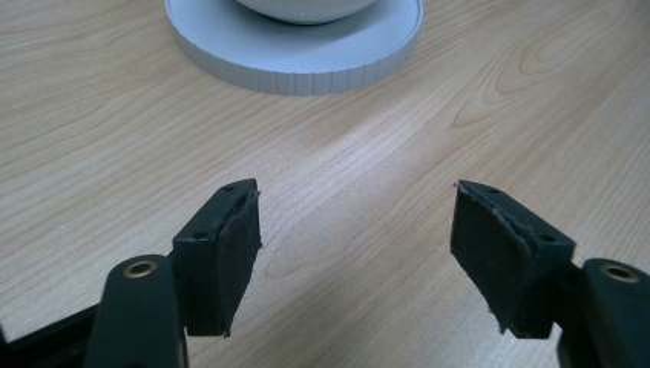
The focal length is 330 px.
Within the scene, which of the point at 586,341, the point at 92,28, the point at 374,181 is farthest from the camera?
the point at 92,28

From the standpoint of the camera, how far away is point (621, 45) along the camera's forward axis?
24.2cm

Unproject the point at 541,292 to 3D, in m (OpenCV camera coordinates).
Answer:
(0.045, 0.022, 0.069)

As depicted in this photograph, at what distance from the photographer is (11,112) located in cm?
16.9

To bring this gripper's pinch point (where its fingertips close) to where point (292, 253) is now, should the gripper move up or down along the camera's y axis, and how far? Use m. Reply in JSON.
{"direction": "down", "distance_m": 0.021}

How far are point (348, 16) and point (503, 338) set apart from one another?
0.197 metres

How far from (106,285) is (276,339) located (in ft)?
0.243

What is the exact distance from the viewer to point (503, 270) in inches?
3.02

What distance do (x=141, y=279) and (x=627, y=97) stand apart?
280mm

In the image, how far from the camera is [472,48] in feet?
0.743

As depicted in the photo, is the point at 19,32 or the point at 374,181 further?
the point at 19,32

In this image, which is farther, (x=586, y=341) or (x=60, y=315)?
(x=60, y=315)

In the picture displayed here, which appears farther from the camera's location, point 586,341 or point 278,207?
point 278,207

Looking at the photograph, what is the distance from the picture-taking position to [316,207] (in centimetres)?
15.1

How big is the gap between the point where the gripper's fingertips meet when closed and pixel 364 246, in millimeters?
36

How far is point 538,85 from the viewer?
0.210 metres

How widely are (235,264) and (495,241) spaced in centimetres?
6.3

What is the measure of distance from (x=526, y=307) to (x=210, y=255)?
0.219 feet

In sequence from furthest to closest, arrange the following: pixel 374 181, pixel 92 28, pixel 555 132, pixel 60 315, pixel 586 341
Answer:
pixel 92 28 → pixel 555 132 → pixel 374 181 → pixel 60 315 → pixel 586 341

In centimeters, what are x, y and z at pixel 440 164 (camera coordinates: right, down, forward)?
(5.9, -1.0, 17.0)

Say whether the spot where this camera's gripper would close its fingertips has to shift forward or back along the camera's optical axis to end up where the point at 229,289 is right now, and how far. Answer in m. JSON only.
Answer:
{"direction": "back", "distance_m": 0.038}

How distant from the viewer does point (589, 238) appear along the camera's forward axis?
153 mm

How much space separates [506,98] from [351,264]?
0.475 ft

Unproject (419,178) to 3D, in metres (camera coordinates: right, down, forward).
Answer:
(0.046, -0.003, 0.164)

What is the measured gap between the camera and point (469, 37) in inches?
9.17

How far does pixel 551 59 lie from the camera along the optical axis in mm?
226

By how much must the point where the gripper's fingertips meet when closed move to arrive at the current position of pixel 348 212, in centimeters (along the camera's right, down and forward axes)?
(0.1, 0.5, 3.8)
